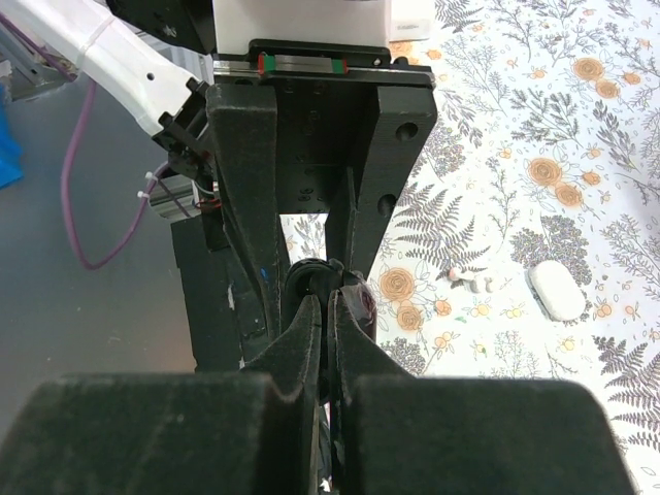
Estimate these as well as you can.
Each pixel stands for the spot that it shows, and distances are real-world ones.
Measured point to point, the point at (x=108, y=308) and the point at (x=469, y=189) are 46.8 centimetres apart.
Measured point to point, the point at (x=256, y=304) and the point at (x=364, y=145) are 35.7 centimetres apart.
Measured point to point, the point at (x=599, y=189) and the point at (x=293, y=190) are 45.6 centimetres apart.
